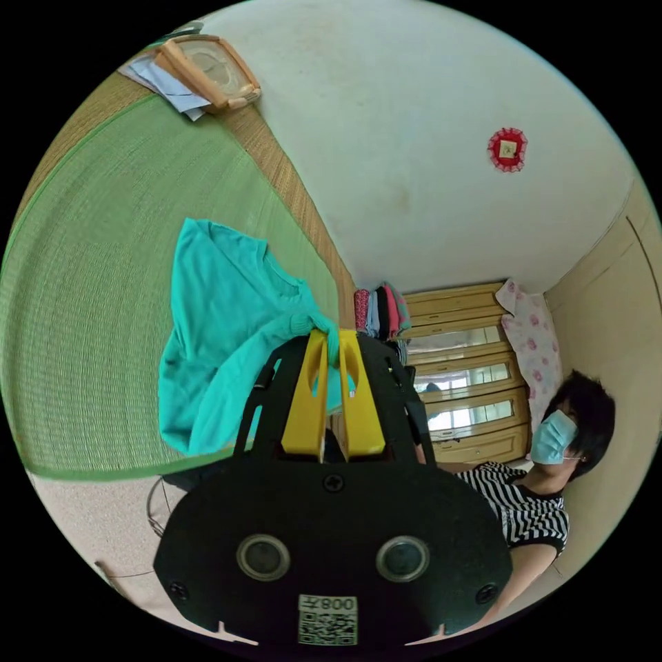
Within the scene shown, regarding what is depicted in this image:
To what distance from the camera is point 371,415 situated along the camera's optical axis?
0.073 metres

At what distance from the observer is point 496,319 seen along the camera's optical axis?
61.68 inches

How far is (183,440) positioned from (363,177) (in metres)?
1.079

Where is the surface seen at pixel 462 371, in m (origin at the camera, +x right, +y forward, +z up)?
(1.230, 1.612, -0.314)

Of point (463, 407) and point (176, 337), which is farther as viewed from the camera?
point (463, 407)

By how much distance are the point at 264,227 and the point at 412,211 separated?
88.2 cm

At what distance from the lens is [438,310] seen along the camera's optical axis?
178.1 cm

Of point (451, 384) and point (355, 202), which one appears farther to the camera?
point (451, 384)

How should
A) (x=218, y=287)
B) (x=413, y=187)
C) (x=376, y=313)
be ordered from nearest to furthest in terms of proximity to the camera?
1. (x=218, y=287)
2. (x=413, y=187)
3. (x=376, y=313)

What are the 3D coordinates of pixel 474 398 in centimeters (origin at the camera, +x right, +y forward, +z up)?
(135.1, 152.6, -57.2)

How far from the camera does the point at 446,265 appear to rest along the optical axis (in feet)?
4.703

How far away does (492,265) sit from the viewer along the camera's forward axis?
136.9 centimetres

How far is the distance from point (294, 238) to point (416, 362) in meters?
1.578

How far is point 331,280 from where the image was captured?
3.406 feet

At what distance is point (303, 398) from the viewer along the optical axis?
80mm

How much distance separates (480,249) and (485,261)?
0.780 ft

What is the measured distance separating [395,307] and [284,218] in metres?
1.166

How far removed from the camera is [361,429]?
68 mm

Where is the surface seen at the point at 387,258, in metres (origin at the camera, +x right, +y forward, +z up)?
(0.410, 1.374, 0.601)

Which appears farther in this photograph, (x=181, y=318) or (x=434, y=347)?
(x=434, y=347)

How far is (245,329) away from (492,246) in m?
1.764

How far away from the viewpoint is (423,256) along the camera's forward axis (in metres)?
1.338

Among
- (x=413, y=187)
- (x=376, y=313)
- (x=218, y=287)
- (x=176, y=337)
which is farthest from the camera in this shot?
(x=376, y=313)
